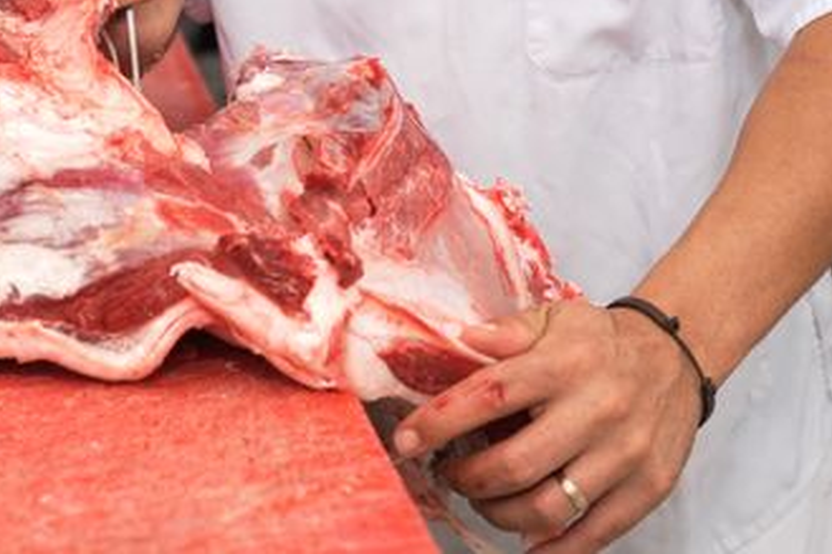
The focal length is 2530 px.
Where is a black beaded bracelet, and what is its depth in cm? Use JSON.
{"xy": [676, 337], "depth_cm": 123.7}
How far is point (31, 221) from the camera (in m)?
1.217
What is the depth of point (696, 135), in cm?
155.9
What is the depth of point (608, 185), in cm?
157.3
